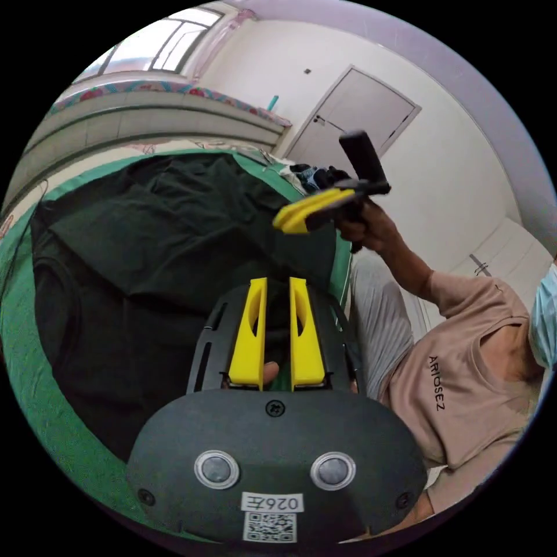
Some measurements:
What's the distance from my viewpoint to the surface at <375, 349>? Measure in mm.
377 mm

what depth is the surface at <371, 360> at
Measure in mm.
379 mm

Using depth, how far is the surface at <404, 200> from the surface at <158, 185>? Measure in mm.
2479 mm

